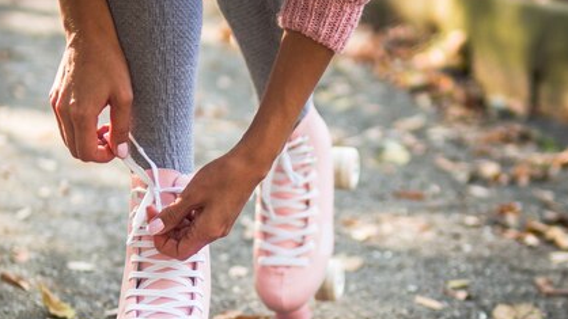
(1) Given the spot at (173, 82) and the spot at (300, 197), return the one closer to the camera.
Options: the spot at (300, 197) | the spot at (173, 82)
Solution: the spot at (173, 82)
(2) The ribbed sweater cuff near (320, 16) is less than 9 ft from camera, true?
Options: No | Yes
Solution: Yes
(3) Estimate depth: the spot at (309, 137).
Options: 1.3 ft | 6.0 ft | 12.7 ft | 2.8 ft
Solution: 6.0 ft
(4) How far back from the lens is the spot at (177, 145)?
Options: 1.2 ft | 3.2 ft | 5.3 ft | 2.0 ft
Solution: 5.3 ft
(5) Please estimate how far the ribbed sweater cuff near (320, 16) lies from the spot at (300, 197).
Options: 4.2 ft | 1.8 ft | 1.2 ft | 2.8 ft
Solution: 1.2 ft
